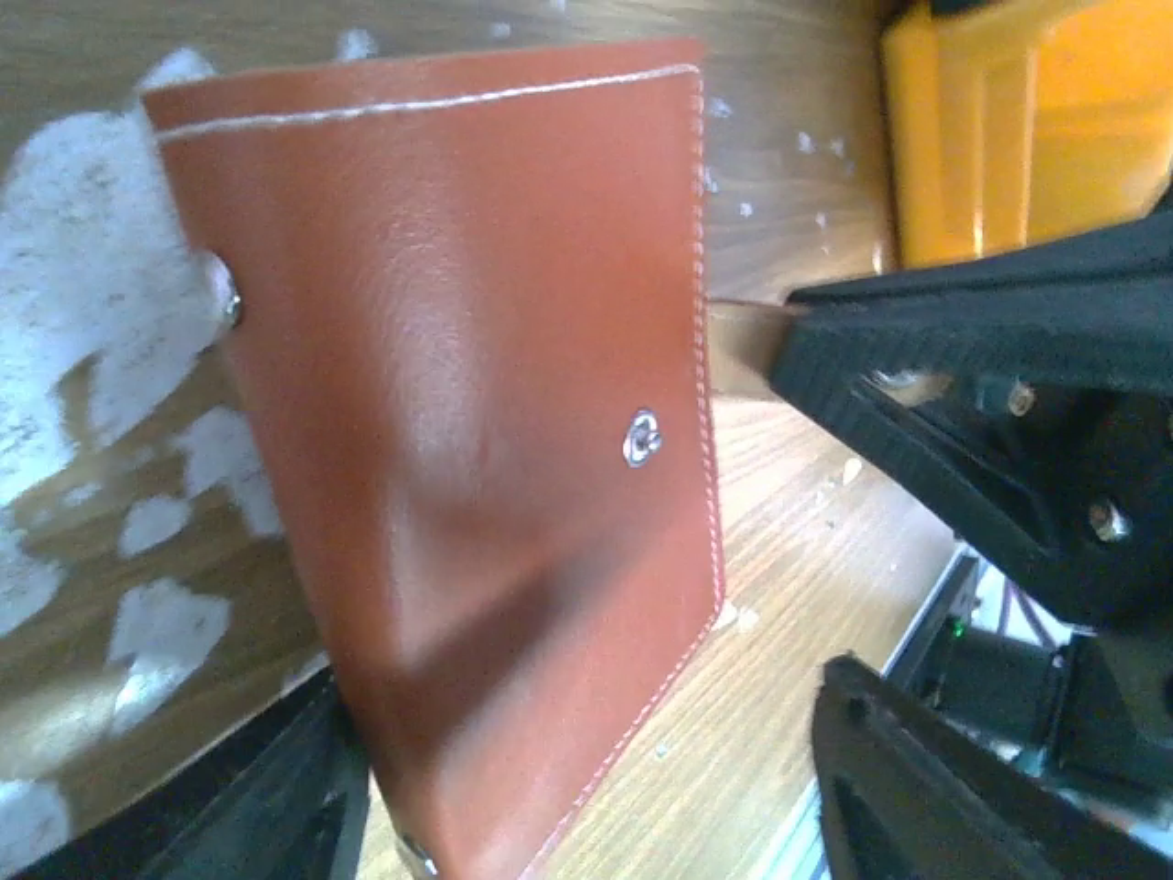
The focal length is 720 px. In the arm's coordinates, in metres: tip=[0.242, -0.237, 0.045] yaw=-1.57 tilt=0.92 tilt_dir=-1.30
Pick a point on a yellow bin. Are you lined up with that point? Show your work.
Yellow bin: pixel (1065, 145)
Going straight down, the gripper lands at: (528, 678)
Offset right in the picture ≈ 0.337 m
Offset up in the picture ≈ 0.112 m
Picture right, in the arm's axes = (cos(yaw), sin(yaw)) = (cos(-1.57), sin(-1.57)) = (0.001, -1.000)
Picture up, in the arm's axes = (-sin(yaw), cos(yaw)) = (1.000, 0.001)
Move = offset right × picture right + offset up × picture up = 0.337 × (0.001, -1.000) + 0.112 × (1.000, 0.001) = (0.112, -0.337) m
Target = tip + move = (0.242, -0.237) + (0.112, -0.337) = (0.354, -0.574) m
Distance to move = √(0.112² + (-0.337)²) = 0.355 m
Lined up (within 0.02 m)? 0.355 ≥ 0.02, so no
